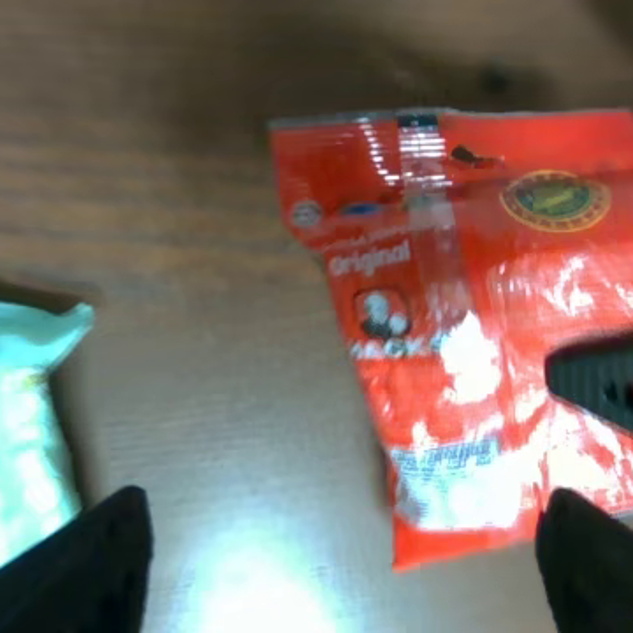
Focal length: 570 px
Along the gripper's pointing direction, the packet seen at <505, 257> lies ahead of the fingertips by 79 millimeters.
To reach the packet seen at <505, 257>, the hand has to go right.
